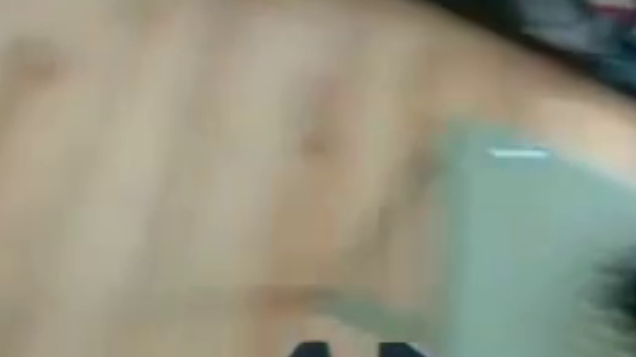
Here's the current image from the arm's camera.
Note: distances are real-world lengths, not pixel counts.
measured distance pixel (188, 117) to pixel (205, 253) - 9 centimeters.
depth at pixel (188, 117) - 46 centimeters.
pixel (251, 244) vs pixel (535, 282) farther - Pixel (251, 244).
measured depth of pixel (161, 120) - 45 centimeters.
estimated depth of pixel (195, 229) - 42 centimeters.
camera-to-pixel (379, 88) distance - 54 centimeters.
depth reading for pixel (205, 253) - 41 centimeters.
